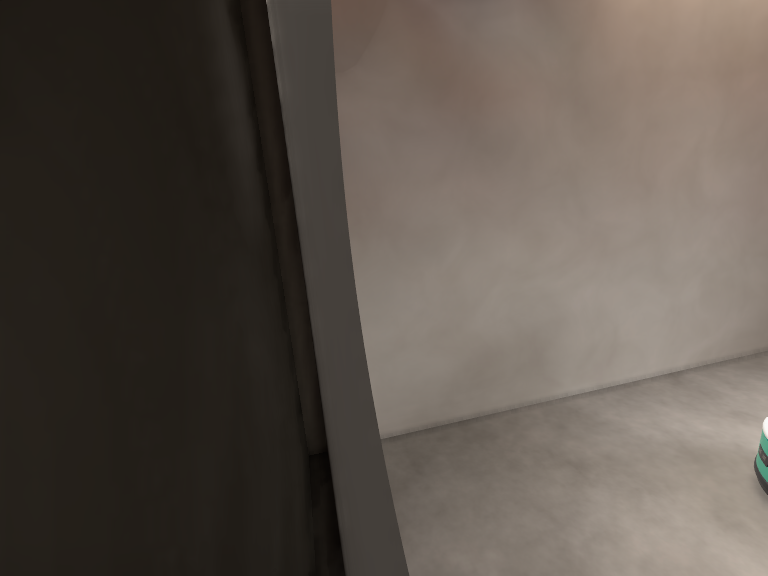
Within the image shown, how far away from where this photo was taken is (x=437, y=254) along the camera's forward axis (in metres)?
1.839

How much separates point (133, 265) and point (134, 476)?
0.382 ft

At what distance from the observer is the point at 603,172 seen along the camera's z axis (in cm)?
196.7

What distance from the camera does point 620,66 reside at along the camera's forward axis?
185.5cm

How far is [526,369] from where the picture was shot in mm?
2133

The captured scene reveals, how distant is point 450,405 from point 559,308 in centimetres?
84.8

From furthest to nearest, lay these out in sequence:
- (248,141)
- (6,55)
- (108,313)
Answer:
(248,141), (108,313), (6,55)

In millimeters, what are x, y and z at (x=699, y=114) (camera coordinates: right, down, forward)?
(1786, -982, 2034)

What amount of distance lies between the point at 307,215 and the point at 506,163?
195.3 centimetres

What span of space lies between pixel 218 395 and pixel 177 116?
0.904ft

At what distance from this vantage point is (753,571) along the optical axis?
3.911 ft

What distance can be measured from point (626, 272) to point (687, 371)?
3.051 feet

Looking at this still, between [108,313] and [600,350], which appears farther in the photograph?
[600,350]

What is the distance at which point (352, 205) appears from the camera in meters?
1.684

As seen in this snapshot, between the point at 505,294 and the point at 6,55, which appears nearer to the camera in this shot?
the point at 6,55

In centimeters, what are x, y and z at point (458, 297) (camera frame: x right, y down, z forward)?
(39.8, 5.1, 192.1)

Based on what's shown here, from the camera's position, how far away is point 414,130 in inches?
66.02

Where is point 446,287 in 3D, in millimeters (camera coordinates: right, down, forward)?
(329, -3, 1892)

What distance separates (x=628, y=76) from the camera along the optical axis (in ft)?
6.162

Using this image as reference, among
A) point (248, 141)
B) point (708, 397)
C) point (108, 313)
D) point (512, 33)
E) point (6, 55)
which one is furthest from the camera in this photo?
point (708, 397)

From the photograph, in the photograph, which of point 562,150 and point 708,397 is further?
point 708,397

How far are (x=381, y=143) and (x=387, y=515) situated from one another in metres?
1.769

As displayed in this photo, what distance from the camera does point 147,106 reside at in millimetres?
273
